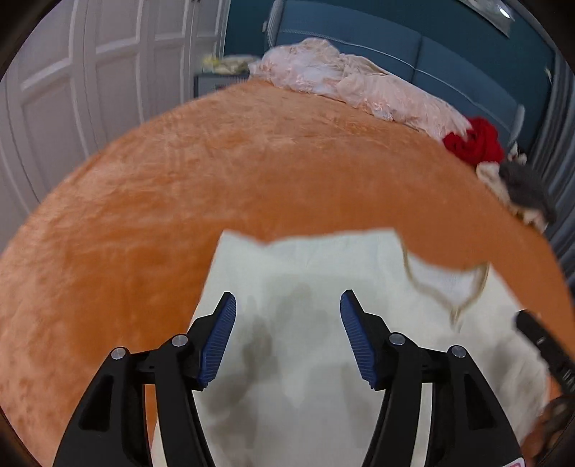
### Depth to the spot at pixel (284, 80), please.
approximately 32.4 inches

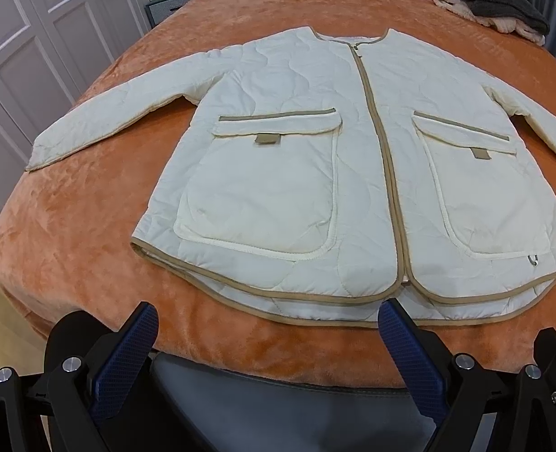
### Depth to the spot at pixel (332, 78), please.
approximately 15.6 inches

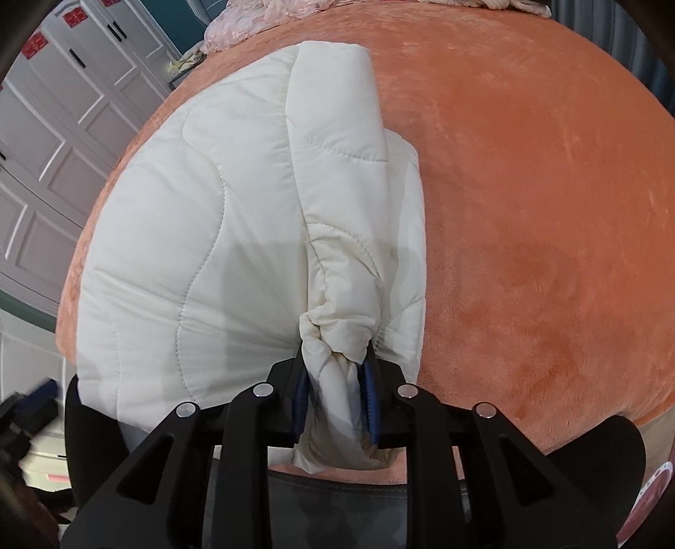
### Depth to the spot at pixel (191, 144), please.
approximately 4.3 inches

